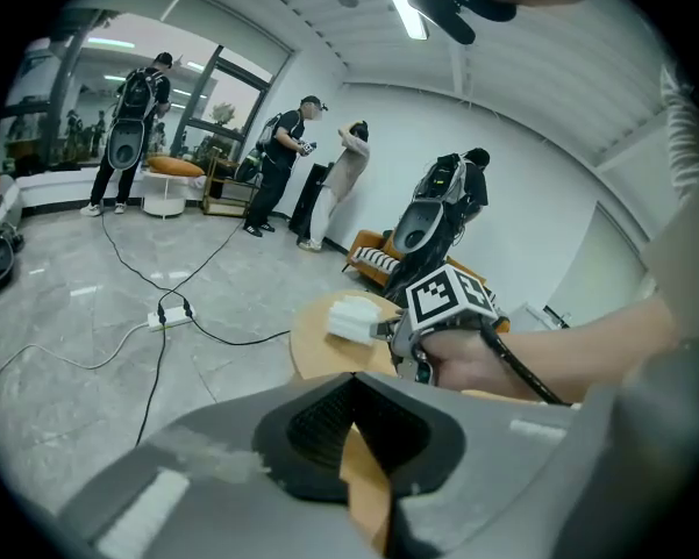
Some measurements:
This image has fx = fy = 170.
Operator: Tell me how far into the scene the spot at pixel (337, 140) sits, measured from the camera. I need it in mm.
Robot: 2302 mm
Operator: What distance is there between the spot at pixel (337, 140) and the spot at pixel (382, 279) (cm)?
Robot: 229.5 cm
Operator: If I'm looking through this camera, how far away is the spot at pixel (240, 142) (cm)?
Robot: 192.9 cm
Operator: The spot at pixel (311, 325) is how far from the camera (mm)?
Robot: 363 mm
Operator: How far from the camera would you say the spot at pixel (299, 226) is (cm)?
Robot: 244.0 cm
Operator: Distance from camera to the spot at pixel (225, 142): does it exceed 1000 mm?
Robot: yep
